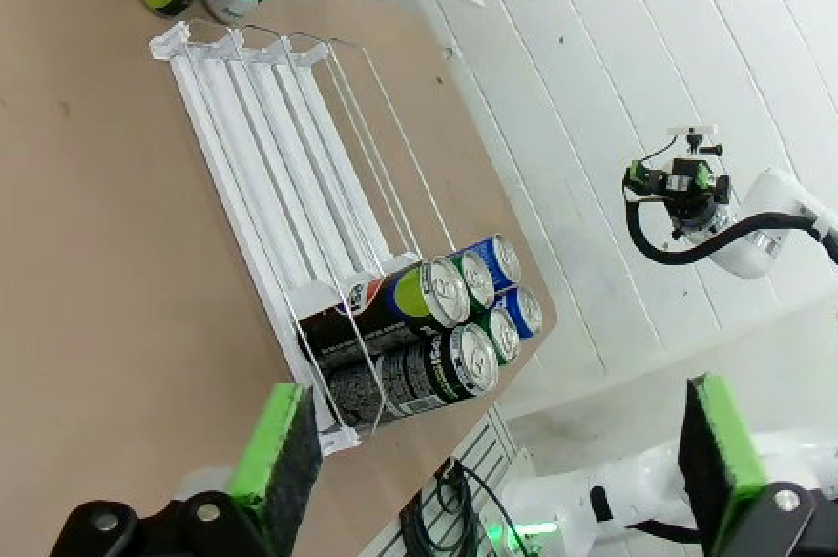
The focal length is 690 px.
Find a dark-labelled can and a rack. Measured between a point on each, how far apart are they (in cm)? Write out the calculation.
Dark-labelled can: at (451, 369), depth ≈ 48.8 cm
Rack: at (266, 102), depth ≈ 66.8 cm
Difference in the image plane ≈ 27.1 cm
Depth difference = 66.8 - 48.8 = 18.0 cm
Total distance = √(difference in the image plane² + depth difference²) = √(27.1² + 18.0²) = 32.5 cm
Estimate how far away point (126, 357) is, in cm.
42.0
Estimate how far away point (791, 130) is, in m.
1.673
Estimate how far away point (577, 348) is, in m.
2.003
